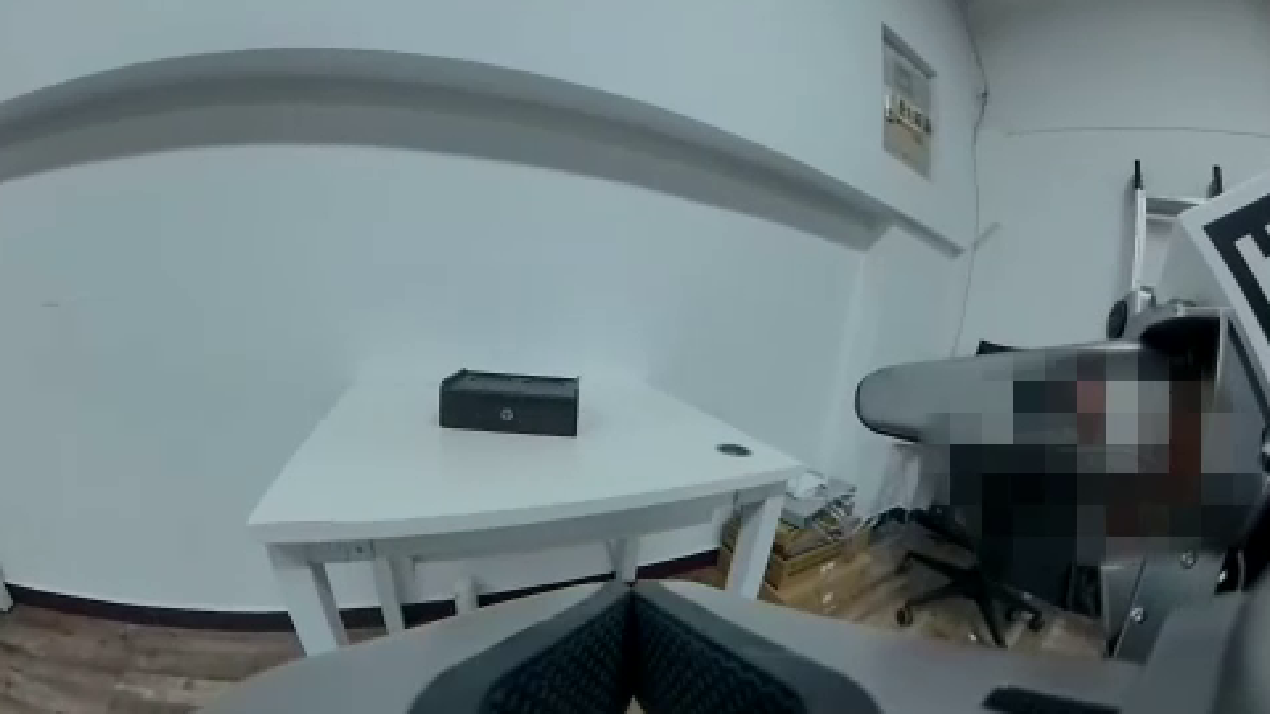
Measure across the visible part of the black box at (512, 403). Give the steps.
Physical size ~ 25.2 cm
Edges: (439, 397), (579, 409)
Apparent size = sqrt((579 - 439)**2 + (409 - 397)**2) = 141 px
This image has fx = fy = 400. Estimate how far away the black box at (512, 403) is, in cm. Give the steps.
Distance from the camera = focal length * physical size / apparent size = 400 * 25.2 / 141 = 71.5 cm
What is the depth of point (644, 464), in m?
0.64
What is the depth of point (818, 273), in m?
1.44
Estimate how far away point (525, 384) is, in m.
0.74
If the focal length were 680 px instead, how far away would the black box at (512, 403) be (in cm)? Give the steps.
Distance from the camera = focal length * physical size / apparent size = 680 * 25.2 / 141 = 121.5 cm
